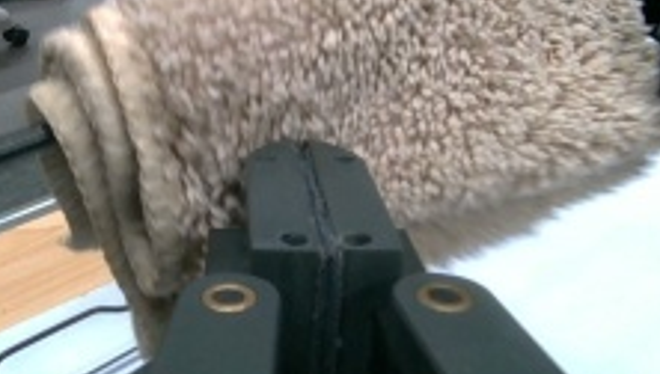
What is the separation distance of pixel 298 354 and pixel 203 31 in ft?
0.184

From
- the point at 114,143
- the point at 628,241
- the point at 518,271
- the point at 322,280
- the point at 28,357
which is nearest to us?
the point at 322,280

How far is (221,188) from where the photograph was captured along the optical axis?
101 millimetres

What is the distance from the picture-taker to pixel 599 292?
0.436m

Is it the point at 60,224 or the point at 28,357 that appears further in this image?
the point at 60,224

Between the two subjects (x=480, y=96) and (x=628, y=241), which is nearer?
(x=480, y=96)

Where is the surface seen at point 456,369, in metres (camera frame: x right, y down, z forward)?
(0.011, 0.016, 0.060)

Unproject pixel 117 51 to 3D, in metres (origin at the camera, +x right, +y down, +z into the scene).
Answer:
(-0.034, -0.022, 0.099)

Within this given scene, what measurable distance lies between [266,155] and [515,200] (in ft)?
0.193

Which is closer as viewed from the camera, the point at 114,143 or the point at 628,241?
the point at 114,143

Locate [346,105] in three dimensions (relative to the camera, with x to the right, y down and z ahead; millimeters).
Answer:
(3, -15, 117)

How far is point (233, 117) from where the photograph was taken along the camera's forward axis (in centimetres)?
10.6

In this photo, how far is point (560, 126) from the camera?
5.15 inches

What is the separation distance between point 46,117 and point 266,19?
1.60 inches

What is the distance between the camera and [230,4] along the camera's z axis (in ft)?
0.355

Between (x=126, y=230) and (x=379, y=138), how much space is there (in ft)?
0.157

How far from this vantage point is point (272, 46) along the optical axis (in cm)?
10.9

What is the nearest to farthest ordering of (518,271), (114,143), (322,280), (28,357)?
(322,280)
(114,143)
(28,357)
(518,271)

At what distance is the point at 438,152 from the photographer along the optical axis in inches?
4.84

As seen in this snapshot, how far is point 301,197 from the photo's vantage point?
8.5cm

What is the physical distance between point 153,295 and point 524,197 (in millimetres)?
74

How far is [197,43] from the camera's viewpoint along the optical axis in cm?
10.5

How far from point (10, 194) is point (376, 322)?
4.445 feet
